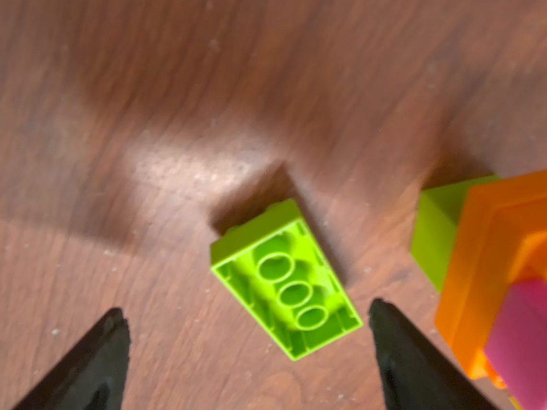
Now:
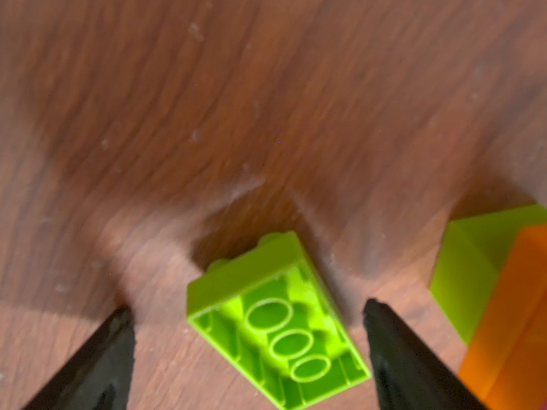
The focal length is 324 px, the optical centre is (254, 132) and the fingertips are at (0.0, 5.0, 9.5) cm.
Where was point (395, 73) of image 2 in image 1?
[366, 71]
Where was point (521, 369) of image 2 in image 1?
[474, 299]
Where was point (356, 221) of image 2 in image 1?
[343, 191]
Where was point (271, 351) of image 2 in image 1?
[278, 301]
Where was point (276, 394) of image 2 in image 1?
[284, 342]
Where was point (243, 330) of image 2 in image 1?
[255, 283]
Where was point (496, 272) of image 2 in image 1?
[456, 226]
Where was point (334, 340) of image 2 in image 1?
[331, 294]
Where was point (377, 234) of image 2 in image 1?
[362, 202]
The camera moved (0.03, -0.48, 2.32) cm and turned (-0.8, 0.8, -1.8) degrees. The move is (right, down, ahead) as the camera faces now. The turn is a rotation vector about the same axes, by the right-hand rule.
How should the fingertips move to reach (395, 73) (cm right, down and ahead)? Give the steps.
Match in image 1: (366, 71)
Lens distortion: small
With the camera's turn undone = (366, 71) rotated by (0.8, -0.8, 1.8) degrees = (363, 70)
Parallax in x = 363 − 395 = -32 px
Pixels from centre = 363 − 254 = 109 px
Depth = (focal length × move right − pixels from centre × move ahead) / parallax = (324 × 0.03 − 109 × 2.32) / (-32) = (9.72 − 252.88) / (-32) = -243.16 / (-32) = 7.6 cm
Right of the camera = (x − centre x) × depth / focal length = (395 − 254) × 7.6 / 324 = 3.3 cm
Down from the camera = (y − centre y) × depth / focal length = (73 − 132) × 7.6 / 324 = -1.4 cm
Offset = (right, down, depth) − fingertips = (3.3, -1.4, 7.6) − (0.0, 5.0, 9.5) = (3.3, -6.4, -1.9) cm
Is that point where the fingertips would close? no
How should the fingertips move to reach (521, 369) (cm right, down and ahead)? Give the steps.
Match in image 1: (474, 299)
Lens distortion: small
With the camera's turn undone = (474, 299) rotated by (0.8, -0.8, 1.8) degrees = (461, 298)
Parallax in y = 298 − 369 = -71 px
Pixels from centre = 298 − 132 = 166 px
Depth = (focal length × move down − pixels from centre × move ahead) / parallax = (324 × (-0.48) − 166 × 2.32) / (-71) = (-155.52 − 385.12) / (-71) = -540.64 / (-71) = 7.6 cm
Right of the camera ≈ 6.3 cm
Down from the camera ≈ 5.2 cm
Offset = (right, down, depth) − fingertips = (6.3, 5.2, 7.6) − (0.0, 5.0, 9.5) = (6.3, 0.2, -1.9) cm
Is that point where the fingertips would close? no
